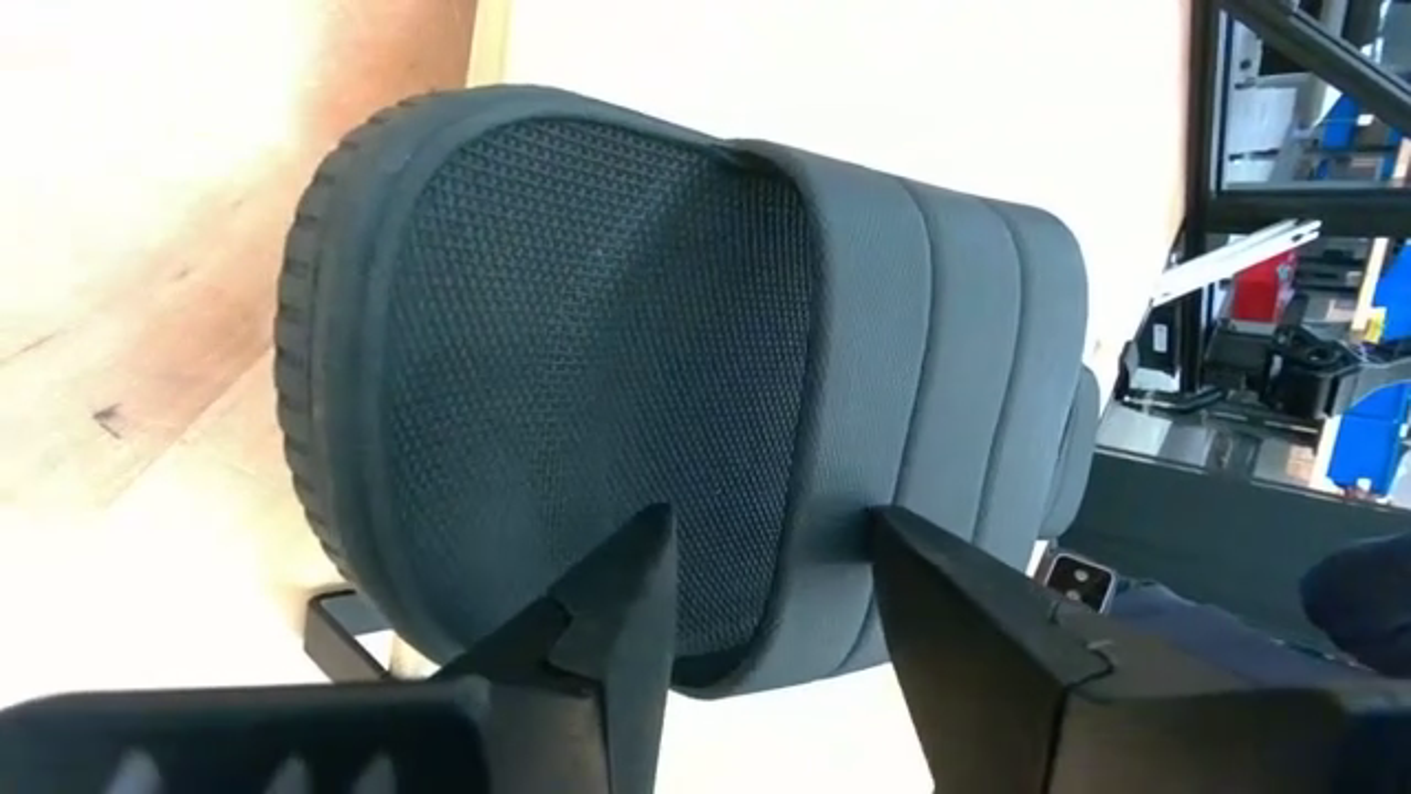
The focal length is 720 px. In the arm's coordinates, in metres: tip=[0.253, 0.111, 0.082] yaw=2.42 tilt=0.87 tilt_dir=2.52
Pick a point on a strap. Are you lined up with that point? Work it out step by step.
Strap: pixel (949, 331)
Going straight down, the gripper lands at: (777, 528)
Gap right in the image ≈ 0.020 m
Gap up in the image ≈ 0.029 m
Image right, in the arm's axes = (cos(yaw), sin(yaw)) = (cos(2.42), sin(2.42)) = (-0.751, 0.661)
Image up, in the arm's axes = (-sin(yaw), cos(yaw)) = (-0.661, -0.751)
Move = gap right * image right + gap up * image up = 0.020 * (-0.751, 0.661) + 0.029 * (-0.661, -0.751) = (-0.034, -0.009) m
New position = tip + move = (0.253, 0.111) + (-0.034, -0.009) = (0.219, 0.102) m
Distance to move = sqrt((-0.034)^2 + (-0.009)^2) = 0.035 m
Lined up (within 0.02 m)? 0.035 >= 0.02, so no
